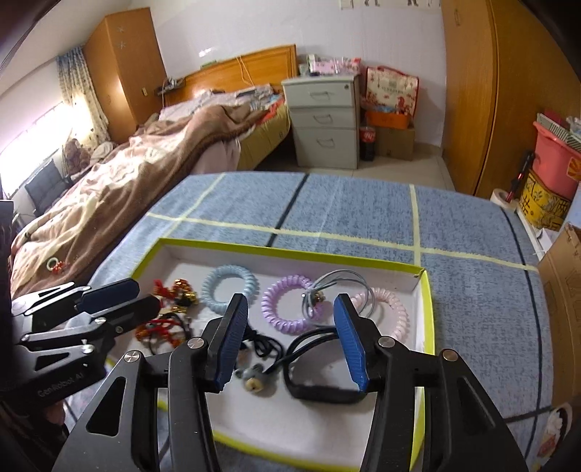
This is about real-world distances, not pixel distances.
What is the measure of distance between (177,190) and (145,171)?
0.417m

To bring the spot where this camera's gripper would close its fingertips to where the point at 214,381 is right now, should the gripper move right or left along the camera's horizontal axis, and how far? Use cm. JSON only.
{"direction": "left", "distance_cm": 2.6}

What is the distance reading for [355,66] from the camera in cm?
102.1

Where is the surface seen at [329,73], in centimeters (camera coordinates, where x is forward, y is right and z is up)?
(107.5, 25.3, 106.3)

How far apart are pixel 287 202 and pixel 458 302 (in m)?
0.230

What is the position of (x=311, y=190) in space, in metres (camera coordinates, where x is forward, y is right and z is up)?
(0.295, 0.030, 0.072)

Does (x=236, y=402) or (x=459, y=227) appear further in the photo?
(x=459, y=227)

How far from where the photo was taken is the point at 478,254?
177 mm

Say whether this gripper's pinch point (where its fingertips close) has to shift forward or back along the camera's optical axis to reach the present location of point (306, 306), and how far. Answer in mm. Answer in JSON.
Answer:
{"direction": "forward", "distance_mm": 43}

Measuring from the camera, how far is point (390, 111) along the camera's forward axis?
44.32 inches

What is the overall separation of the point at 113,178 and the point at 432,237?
1186 millimetres

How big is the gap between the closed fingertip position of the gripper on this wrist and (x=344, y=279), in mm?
69

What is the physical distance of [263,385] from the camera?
133mm

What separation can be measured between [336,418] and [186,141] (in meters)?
0.840

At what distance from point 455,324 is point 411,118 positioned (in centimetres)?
146.4

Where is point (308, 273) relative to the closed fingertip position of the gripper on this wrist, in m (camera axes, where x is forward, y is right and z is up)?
(0.063, 0.016, 0.011)

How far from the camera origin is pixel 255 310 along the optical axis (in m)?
0.186

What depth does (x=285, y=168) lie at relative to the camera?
1391mm

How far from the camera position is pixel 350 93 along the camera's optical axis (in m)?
0.926

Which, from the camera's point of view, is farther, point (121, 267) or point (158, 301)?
point (121, 267)

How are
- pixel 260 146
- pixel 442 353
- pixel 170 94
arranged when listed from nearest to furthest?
pixel 442 353
pixel 260 146
pixel 170 94

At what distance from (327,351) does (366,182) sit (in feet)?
0.750

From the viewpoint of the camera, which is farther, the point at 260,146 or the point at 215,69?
the point at 215,69

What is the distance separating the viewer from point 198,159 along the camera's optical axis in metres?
0.669

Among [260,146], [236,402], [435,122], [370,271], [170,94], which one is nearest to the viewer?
[236,402]

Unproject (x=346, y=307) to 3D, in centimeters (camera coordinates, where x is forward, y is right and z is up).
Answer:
(10.3, 2.8, -3.0)

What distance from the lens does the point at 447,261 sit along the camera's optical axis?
184mm
